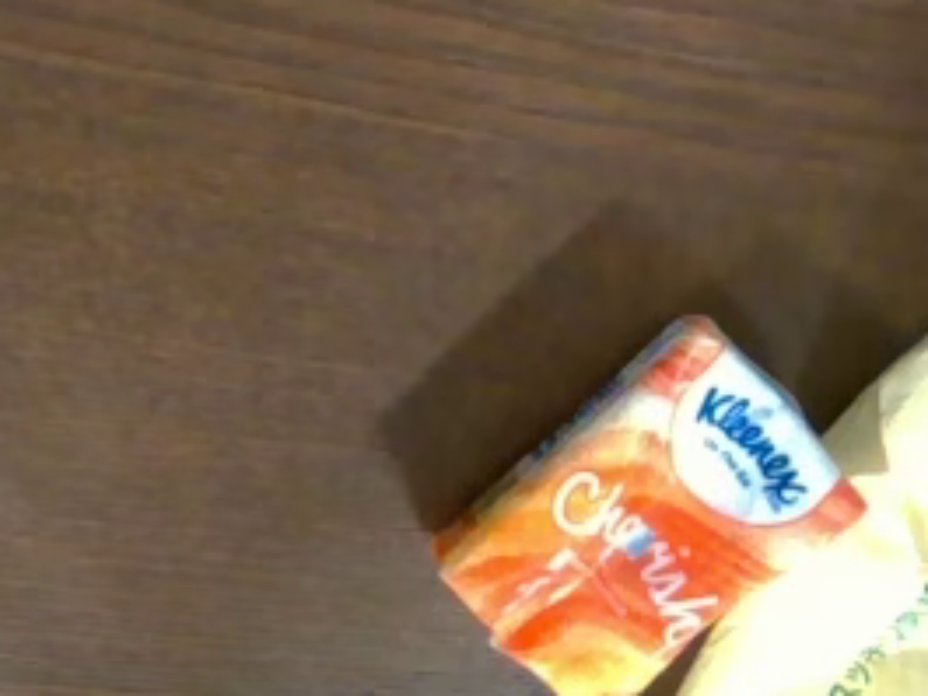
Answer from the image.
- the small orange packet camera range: 22.7 cm
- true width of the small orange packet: 4.9 cm
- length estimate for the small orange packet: 7.6 cm
